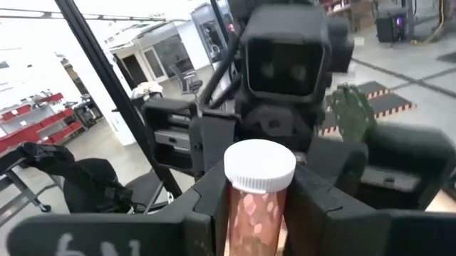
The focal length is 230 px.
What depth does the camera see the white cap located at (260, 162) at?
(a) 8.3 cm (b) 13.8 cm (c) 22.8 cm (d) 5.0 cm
(a)
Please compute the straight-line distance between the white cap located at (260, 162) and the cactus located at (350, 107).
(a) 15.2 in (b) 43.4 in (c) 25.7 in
(a)
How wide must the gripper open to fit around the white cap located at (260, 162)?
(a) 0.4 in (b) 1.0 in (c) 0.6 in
(b)
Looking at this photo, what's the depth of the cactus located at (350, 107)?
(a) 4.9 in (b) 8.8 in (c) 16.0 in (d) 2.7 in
(c)
